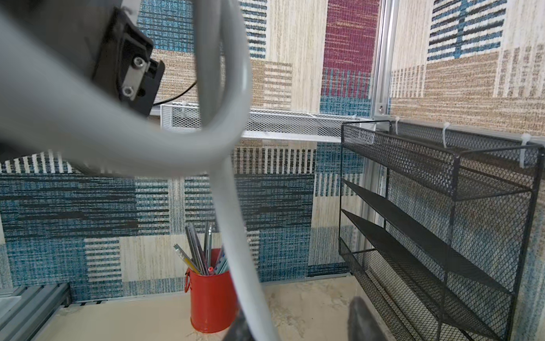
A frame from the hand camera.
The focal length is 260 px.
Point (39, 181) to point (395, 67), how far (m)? Approximately 0.827m.
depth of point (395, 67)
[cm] Somewhere near 60.6cm.
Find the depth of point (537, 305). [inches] The camera is 12.2in from point (537, 305).
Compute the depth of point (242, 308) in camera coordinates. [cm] It's about 7.7cm away.
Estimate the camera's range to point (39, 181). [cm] The depth is 62.9cm.
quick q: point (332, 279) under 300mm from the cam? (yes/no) no
